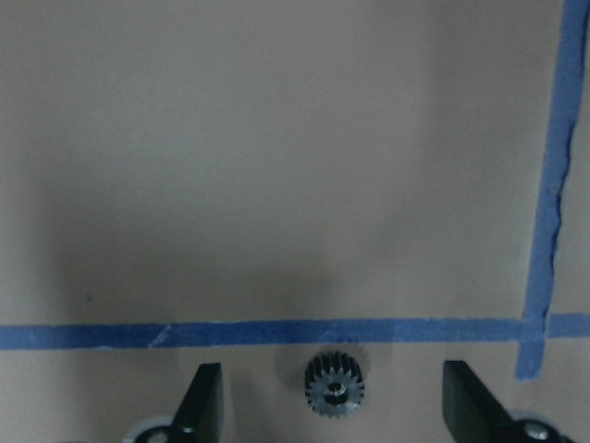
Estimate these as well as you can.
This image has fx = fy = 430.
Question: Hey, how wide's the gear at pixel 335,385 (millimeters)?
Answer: Approx. 21 millimeters

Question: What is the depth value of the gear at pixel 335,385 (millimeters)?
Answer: Approx. 157 millimeters

